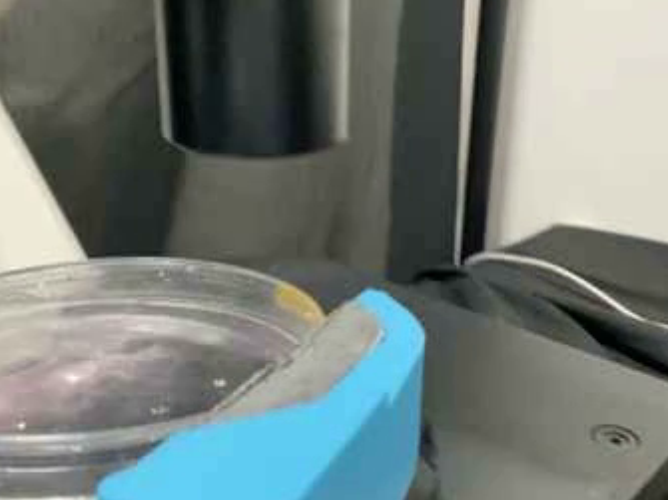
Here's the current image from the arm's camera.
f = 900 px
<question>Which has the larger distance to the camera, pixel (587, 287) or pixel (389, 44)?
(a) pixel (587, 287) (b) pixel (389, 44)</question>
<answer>b</answer>
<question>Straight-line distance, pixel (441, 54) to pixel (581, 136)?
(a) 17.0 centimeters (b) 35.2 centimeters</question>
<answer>a</answer>
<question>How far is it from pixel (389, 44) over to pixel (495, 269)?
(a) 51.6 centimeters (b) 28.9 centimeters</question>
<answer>b</answer>
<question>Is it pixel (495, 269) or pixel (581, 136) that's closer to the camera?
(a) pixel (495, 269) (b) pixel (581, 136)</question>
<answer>a</answer>
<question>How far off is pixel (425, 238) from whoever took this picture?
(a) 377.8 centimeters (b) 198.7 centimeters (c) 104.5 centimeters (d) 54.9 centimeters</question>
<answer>c</answer>
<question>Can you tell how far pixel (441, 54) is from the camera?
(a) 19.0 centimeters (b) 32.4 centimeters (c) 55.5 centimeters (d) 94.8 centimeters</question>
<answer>d</answer>
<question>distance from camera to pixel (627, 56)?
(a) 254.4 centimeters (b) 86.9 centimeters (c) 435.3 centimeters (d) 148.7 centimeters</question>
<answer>b</answer>
